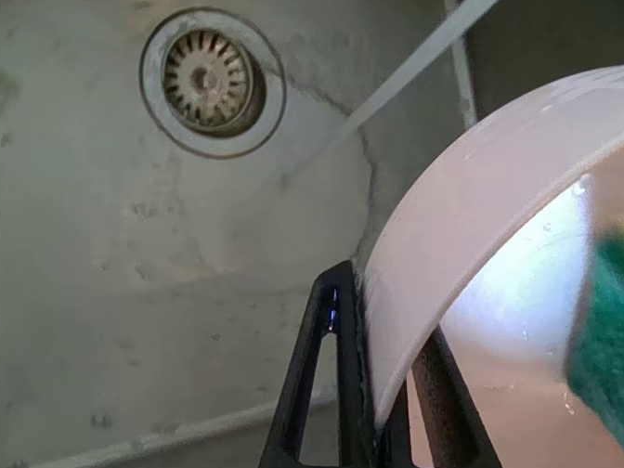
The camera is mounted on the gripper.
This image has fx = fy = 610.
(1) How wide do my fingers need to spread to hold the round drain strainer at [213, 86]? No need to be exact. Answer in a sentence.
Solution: The round drain strainer at [213, 86] is roughly 12 centimetres across.
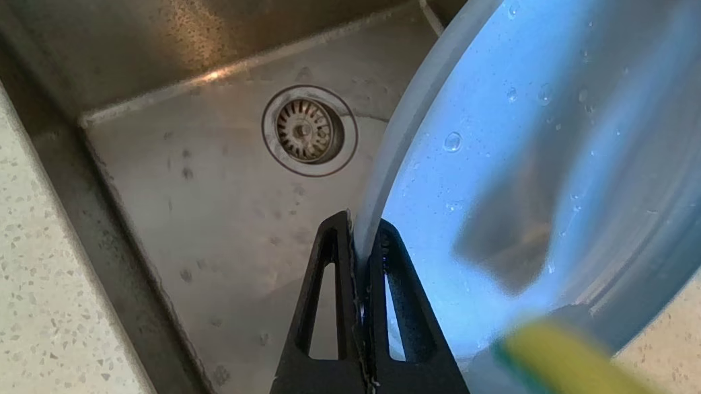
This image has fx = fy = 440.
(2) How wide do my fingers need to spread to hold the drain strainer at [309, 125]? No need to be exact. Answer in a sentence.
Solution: The drain strainer at [309, 125] is roughly 12 centimetres across.
